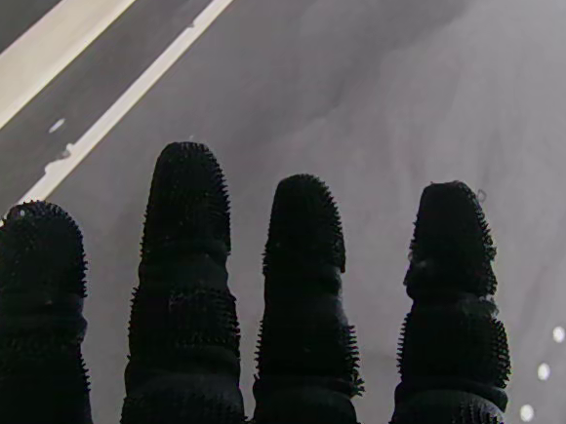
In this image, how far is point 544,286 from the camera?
0.694 metres

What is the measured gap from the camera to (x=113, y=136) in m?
0.463

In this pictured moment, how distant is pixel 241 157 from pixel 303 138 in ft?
0.231

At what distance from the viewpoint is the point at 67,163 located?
44.5 centimetres

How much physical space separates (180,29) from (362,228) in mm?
273

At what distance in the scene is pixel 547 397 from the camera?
2.275 feet

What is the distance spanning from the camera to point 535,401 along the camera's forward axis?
684mm

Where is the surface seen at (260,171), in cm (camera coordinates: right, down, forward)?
(-2.2, -4.1, 52.4)

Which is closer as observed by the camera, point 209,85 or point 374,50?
point 209,85

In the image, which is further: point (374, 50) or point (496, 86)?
point (496, 86)

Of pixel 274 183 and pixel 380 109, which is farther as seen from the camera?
pixel 380 109

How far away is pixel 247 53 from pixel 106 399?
33.7 centimetres

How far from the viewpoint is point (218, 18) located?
0.501 m

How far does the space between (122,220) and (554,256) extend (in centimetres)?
55.6

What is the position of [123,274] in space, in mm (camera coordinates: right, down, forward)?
(-138, 53, 469)

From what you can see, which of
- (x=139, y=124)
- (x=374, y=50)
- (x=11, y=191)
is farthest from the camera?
(x=374, y=50)

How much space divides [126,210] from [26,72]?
0.448ft

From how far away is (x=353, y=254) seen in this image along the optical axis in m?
0.572

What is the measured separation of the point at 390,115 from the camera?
0.591 m

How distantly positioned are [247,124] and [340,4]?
17.3 centimetres

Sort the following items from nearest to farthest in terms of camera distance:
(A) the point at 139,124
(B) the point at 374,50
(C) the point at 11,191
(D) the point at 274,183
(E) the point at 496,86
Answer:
(C) the point at 11,191, (A) the point at 139,124, (D) the point at 274,183, (B) the point at 374,50, (E) the point at 496,86

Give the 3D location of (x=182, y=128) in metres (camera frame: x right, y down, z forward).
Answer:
(-0.091, -0.077, 0.489)

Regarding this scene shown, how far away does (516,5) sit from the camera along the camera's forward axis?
67.9cm
